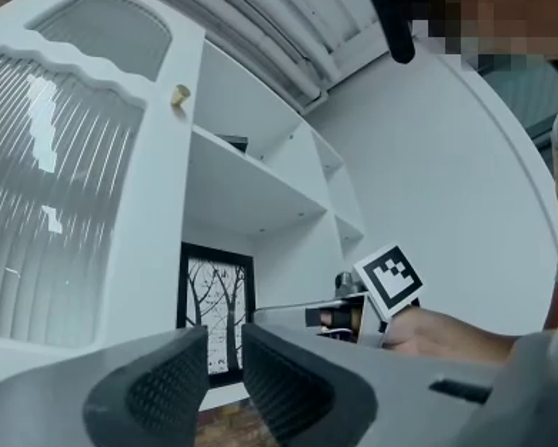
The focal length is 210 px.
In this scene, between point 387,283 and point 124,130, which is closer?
point 124,130

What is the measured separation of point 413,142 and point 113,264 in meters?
1.296

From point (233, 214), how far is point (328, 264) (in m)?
0.254

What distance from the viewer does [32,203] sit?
0.088 m

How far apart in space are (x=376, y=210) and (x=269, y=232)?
2.288 feet

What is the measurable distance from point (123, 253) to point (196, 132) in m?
0.196

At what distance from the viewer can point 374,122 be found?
46.70 inches

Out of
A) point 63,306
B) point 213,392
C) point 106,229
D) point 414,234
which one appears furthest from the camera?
point 414,234

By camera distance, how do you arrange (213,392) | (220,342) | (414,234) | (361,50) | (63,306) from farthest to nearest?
(361,50) > (414,234) > (220,342) > (213,392) > (63,306)

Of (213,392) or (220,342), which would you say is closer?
(213,392)

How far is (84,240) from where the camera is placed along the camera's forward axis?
0.114 meters

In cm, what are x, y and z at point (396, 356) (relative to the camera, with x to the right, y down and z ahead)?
(4.1, 4.4, 6.6)

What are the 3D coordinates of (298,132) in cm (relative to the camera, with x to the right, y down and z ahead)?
(7.2, -29.1, 67.3)

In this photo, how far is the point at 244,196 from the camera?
43.0 centimetres

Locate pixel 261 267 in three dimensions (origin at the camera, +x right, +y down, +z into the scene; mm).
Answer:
(-46, 127, 612)

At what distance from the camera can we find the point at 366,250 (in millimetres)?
743

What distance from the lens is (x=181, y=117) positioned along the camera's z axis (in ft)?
0.725

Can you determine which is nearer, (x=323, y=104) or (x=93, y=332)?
(x=93, y=332)

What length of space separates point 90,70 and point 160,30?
21.0 cm

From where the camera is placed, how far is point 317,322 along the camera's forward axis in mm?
230

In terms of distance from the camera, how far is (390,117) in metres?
1.130

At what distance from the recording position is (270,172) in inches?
14.86

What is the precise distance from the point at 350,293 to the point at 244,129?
58.0 centimetres
